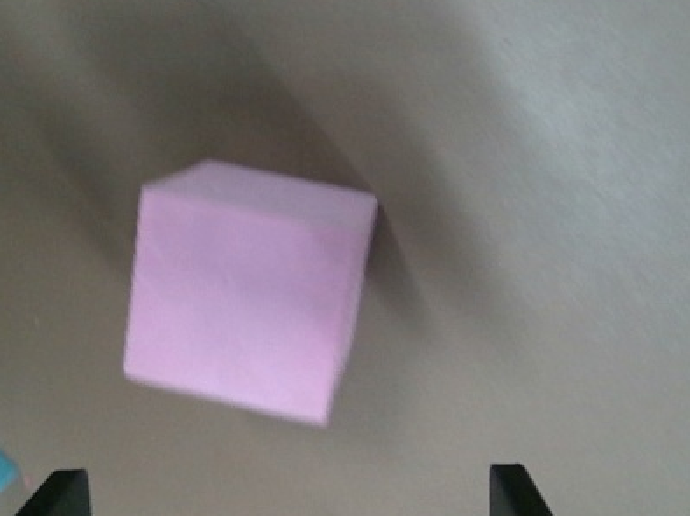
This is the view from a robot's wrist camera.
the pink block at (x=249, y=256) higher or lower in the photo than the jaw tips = higher
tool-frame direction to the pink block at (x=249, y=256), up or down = up
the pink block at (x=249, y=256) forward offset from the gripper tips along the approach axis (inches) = 1.1
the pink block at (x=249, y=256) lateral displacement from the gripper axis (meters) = 0.013 to the left
